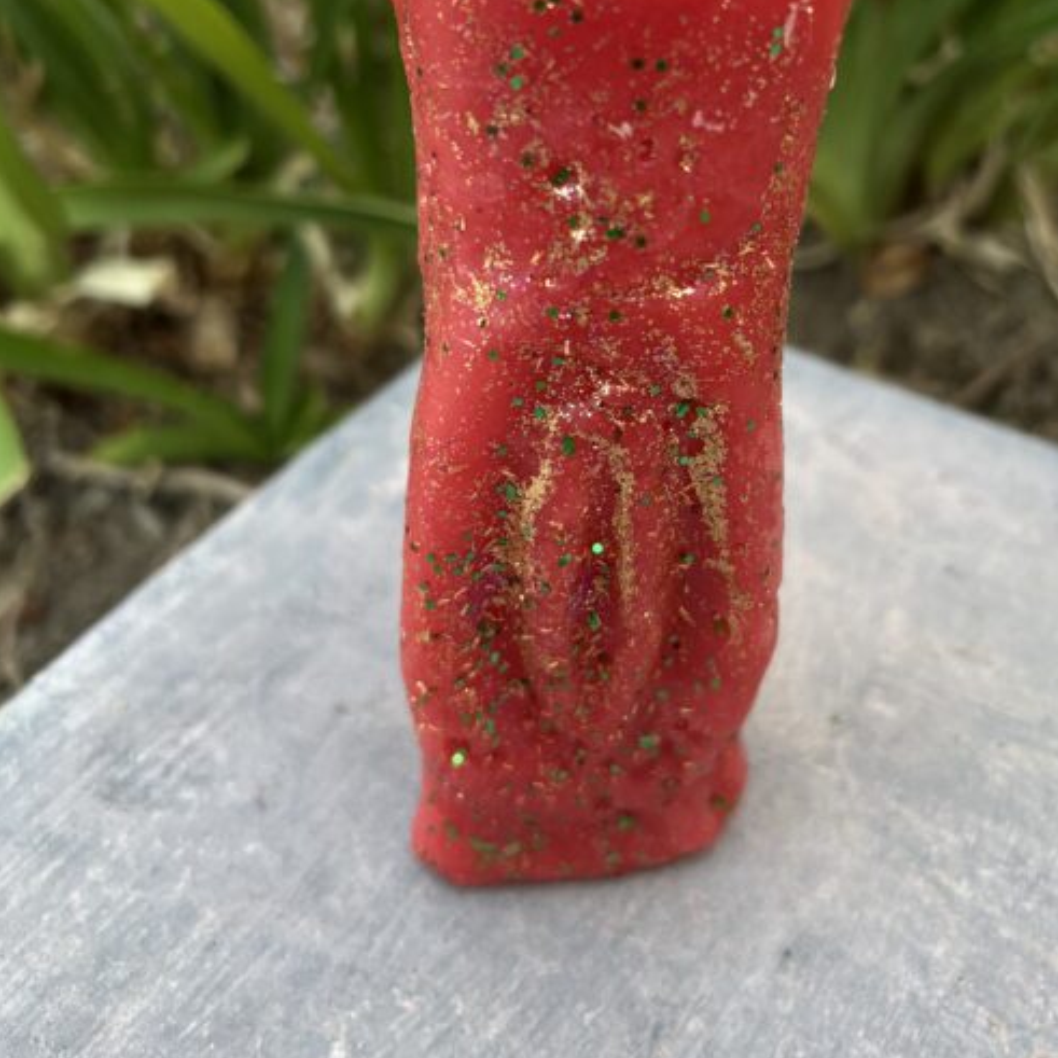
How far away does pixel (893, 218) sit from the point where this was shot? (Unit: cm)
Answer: It's roughly 58.7 cm from the lens.
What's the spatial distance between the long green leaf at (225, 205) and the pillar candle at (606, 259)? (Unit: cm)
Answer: Around 17.8 cm, point to point.
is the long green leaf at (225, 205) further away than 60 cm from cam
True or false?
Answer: false
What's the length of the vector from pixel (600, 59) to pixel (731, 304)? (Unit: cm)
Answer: I get 4.3 cm.
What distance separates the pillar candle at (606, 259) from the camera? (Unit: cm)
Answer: 30.6 cm from the camera.
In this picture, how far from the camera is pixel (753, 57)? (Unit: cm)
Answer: Its depth is about 29.8 cm.
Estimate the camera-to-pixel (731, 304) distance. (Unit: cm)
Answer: The camera is 31.4 cm from pixel (731, 304).
